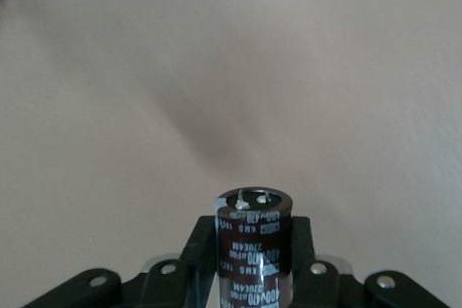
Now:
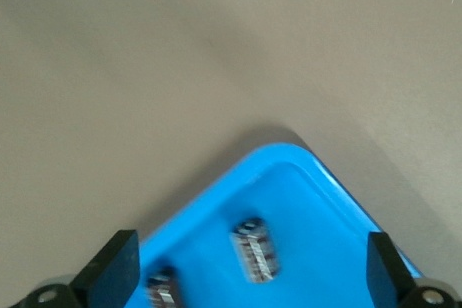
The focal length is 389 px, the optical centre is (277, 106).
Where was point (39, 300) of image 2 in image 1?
on the gripper
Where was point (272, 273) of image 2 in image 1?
out of view
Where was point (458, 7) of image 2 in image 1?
out of view
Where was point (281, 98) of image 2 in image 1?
out of view
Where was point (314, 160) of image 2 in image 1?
out of view
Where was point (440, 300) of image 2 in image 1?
on the gripper
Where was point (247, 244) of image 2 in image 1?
out of view
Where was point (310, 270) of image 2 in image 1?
out of view
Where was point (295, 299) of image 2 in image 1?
out of view
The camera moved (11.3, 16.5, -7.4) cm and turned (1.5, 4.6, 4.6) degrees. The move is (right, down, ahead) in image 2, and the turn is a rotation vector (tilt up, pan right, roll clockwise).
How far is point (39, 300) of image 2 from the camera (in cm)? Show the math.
In image 1: it moves with the camera, so can't triangulate
Depth: about 10.2 cm
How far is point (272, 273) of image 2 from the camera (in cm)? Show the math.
In image 1: out of view, so can't triangulate
Depth: about 32.1 cm
